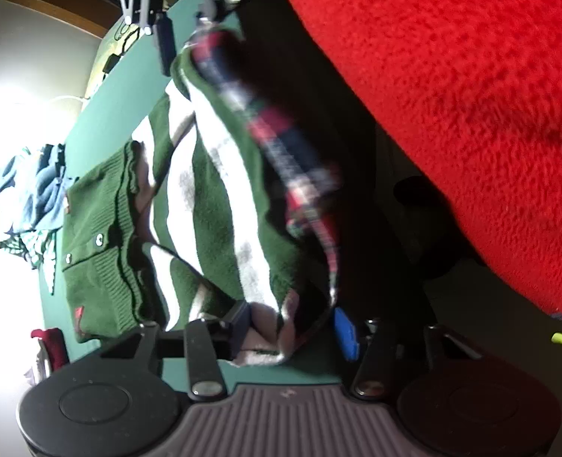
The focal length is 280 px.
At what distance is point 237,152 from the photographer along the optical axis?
176mm

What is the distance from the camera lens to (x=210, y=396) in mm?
55

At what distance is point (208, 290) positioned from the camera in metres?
0.168

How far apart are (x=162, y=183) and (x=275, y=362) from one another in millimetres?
178

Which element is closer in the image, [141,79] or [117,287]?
[117,287]

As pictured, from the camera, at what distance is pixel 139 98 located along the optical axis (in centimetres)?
30.4

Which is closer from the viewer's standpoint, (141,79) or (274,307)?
(274,307)

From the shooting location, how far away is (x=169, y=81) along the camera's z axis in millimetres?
272

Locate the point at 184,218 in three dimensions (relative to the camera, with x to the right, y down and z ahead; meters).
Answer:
(-0.071, -0.008, 0.198)

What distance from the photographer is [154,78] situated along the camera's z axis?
0.292 metres

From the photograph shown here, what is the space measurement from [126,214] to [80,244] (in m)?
0.091

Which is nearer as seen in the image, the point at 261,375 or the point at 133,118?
the point at 261,375

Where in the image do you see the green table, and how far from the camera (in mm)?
(95,117), 394 mm

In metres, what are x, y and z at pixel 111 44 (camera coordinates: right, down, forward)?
(-0.710, -0.768, 0.807)

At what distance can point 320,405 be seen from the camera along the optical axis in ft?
0.166

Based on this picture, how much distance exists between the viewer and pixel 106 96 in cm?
37.9

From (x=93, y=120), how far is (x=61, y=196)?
0.523 ft

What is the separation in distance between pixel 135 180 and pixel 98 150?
209mm
